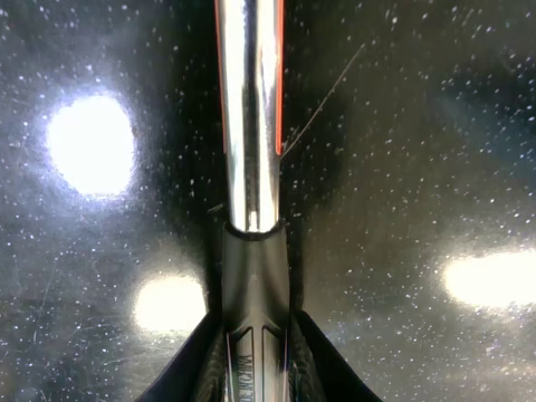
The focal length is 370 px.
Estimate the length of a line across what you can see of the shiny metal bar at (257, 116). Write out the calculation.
Real size ≈ 1.0 cm
Endpoints: (223, 116), (280, 116)
Size in the image = 280 − 223 = 57 px
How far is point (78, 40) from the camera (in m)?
0.062
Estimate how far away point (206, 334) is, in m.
0.075
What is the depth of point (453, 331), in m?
0.102
